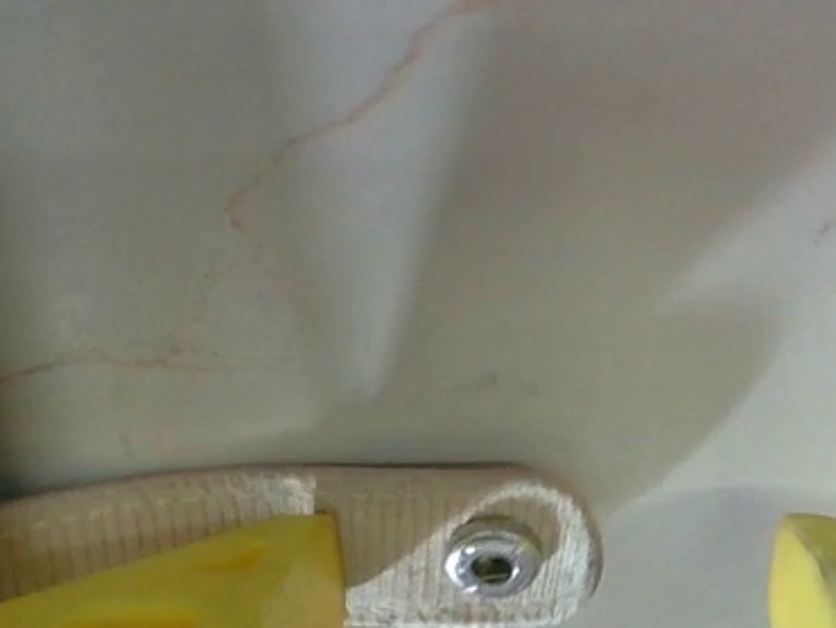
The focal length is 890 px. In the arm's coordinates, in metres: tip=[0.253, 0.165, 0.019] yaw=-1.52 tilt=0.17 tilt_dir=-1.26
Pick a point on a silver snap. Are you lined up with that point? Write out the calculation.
Silver snap: at (493, 554)
Where the gripper would land: (555, 543)
Error right in the picture ≈ -0.007 m
Error up in the picture ≈ 0.000 m
Picture right, in the arm's axes = (cos(yaw), sin(yaw)) = (cos(-1.52), sin(-1.52)) = (0.051, -0.999)
Picture up, in the arm's axes = (-sin(yaw), cos(yaw)) = (0.999, 0.051)
Move = error right × picture right + error up × picture up = -0.007 × (0.051, -0.999) + 0.000 × (0.999, 0.051) = (0.000, 0.007) m
Target = tip + move = (0.253, 0.165) + (0.000, 0.007) = (0.253, 0.172) m
Length of the move = √(0.000² + 0.007²) = 0.007 m
Lined up (within 0.02 m)? 0.007 < 0.02, so yes
